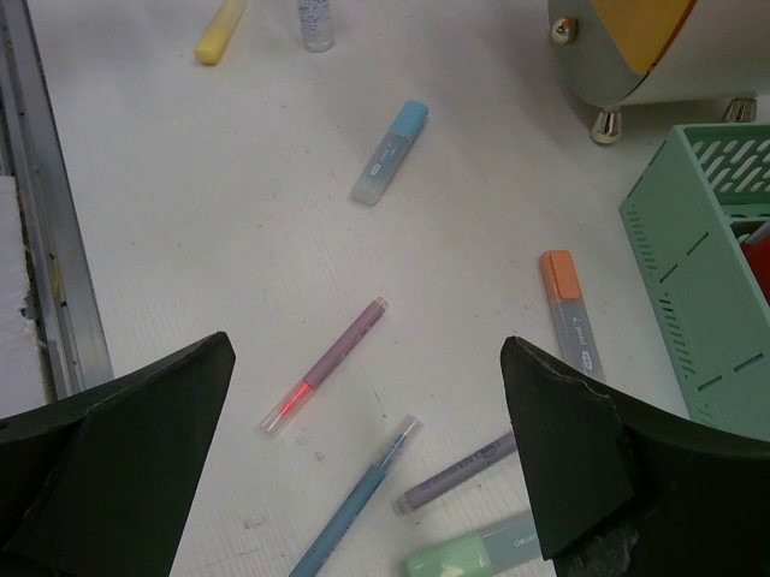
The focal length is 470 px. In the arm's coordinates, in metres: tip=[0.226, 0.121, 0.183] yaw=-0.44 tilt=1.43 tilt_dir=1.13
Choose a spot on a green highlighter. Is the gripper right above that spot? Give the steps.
Green highlighter: pixel (507, 543)
Spot straight below the gripper: (369, 462)
Offset right in the picture ≈ 0.078 m
Offset up in the picture ≈ -0.046 m
Picture right, in the arm's axes = (cos(yaw), sin(yaw)) = (cos(-0.44), sin(-0.44)) = (0.905, -0.426)
Picture up, in the arm's axes = (-sin(yaw), cos(yaw)) = (0.426, 0.905)
Move = offset right × picture right + offset up × picture up = 0.078 × (0.905, -0.426) + (-0.046) × (0.426, 0.905) = (0.051, -0.075) m
New position = tip + move = (0.226, 0.121) + (0.051, -0.075) = (0.277, 0.046) m
Length of the move = √(0.051² + (-0.075)²) = 0.091 m
Lined up (within 0.02 m)? 0.091 ≥ 0.02, so no
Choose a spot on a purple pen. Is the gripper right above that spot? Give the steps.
Purple pen: pixel (327, 363)
Spot straight below the gripper: (369, 462)
Offset right in the picture ≈ -0.029 m
Offset up in the picture ≈ 0.062 m
Picture right, in the arm's axes = (cos(yaw), sin(yaw)) = (cos(-0.44), sin(-0.44)) = (0.905, -0.426)
Picture up, in the arm's axes = (-sin(yaw), cos(yaw)) = (0.426, 0.905)
Move = offset right × picture right + offset up × picture up = -0.029 × (0.905, -0.426) + 0.062 × (0.426, 0.905) = (0.000, 0.068) m
New position = tip + move = (0.226, 0.121) + (0.000, 0.068) = (0.226, 0.189) m
Length of the move = √(0.000² + 0.068²) = 0.068 m
Lined up (within 0.02 m)? 0.068 ≥ 0.02, so no
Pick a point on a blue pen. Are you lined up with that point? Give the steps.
Blue pen: pixel (404, 129)
Spot straight below the gripper: (369, 462)
Offset right in the picture ≈ 0.024 m
Offset up in the picture ≈ 0.277 m
Picture right, in the arm's axes = (cos(yaw), sin(yaw)) = (cos(-0.44), sin(-0.44)) = (0.905, -0.426)
Picture up, in the arm's axes = (-sin(yaw), cos(yaw)) = (0.426, 0.905)
Move = offset right × picture right + offset up × picture up = 0.024 × (0.905, -0.426) + 0.277 × (0.426, 0.905) = (0.140, 0.240) m
New position = tip + move = (0.226, 0.121) + (0.140, 0.240) = (0.366, 0.361) m
Length of the move = √(0.140² + 0.240²) = 0.278 m
Lined up (within 0.02 m)? 0.278 ≥ 0.02, so no
